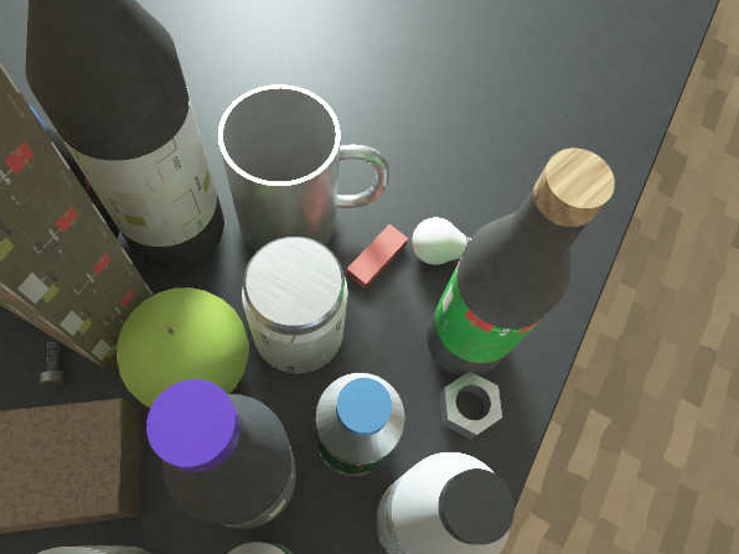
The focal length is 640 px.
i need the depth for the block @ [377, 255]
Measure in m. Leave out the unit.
0.493
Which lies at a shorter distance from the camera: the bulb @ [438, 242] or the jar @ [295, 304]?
jar
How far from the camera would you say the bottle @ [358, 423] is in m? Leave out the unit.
0.341
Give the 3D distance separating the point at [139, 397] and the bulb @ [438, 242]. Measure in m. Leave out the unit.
0.233
